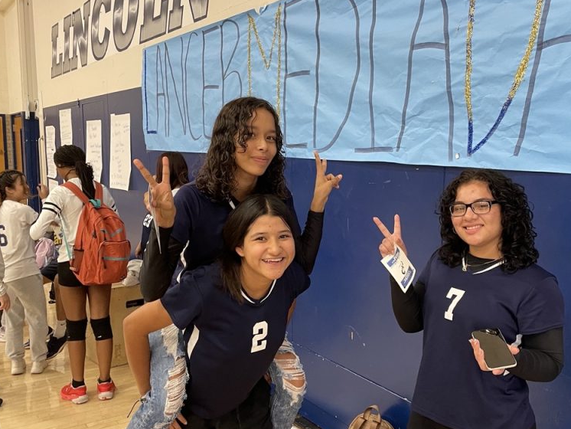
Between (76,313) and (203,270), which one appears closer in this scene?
(203,270)

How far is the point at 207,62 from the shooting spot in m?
3.49

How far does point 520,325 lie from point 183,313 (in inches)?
34.7

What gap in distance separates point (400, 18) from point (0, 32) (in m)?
9.65

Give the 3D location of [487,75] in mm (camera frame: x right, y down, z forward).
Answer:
(703, -484, 1812)

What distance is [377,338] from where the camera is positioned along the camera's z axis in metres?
2.43

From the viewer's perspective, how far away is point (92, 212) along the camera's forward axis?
314cm

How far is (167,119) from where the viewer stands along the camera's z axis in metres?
4.05

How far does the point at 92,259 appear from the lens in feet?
10.0

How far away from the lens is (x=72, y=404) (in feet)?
10.7

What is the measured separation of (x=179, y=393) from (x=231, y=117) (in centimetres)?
80

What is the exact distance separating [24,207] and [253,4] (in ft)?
6.45

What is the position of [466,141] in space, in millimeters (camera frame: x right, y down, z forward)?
(663, -267, 1901)

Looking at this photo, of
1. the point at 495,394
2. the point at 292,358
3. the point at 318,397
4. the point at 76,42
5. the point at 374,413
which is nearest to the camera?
the point at 495,394

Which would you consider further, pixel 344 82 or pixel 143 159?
pixel 143 159

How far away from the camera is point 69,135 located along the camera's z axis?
20.8 ft

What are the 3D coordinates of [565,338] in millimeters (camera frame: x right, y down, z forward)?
(908, 401, 1656)

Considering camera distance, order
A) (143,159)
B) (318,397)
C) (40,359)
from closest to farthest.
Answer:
(318,397), (40,359), (143,159)

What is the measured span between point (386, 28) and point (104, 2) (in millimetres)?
3880

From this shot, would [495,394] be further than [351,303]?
No

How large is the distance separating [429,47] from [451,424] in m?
1.36

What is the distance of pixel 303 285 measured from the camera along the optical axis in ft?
5.26

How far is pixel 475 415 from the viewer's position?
138 centimetres
